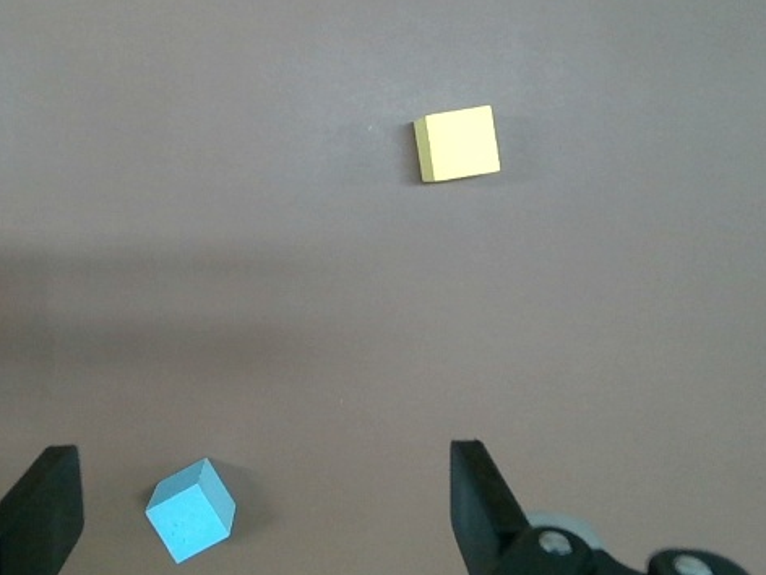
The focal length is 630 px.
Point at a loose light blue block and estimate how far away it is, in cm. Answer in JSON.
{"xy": [192, 509], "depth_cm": 59.0}
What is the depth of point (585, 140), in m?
0.610
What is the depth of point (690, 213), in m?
0.615
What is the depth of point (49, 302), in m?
0.634
